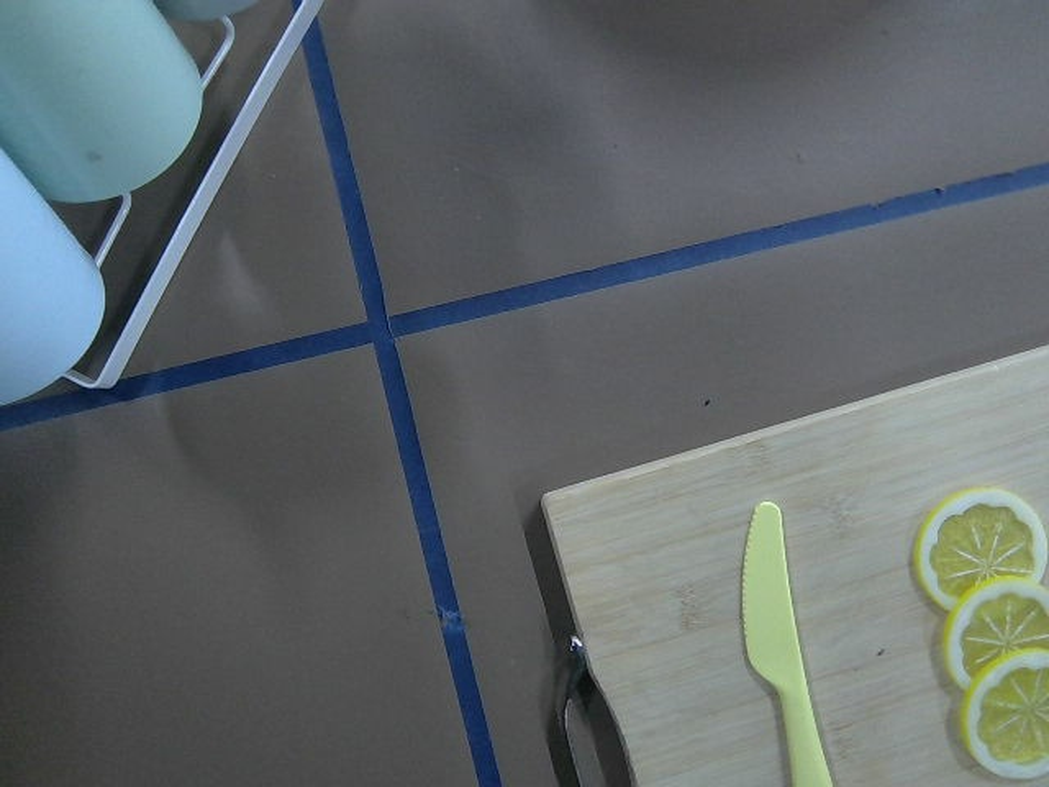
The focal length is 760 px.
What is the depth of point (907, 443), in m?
0.337
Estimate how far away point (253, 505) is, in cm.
34.1
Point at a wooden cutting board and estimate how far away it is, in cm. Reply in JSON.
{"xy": [649, 536], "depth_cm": 33.3}
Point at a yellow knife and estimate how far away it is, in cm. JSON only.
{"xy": [771, 632], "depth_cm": 33.2}
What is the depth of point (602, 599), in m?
0.332
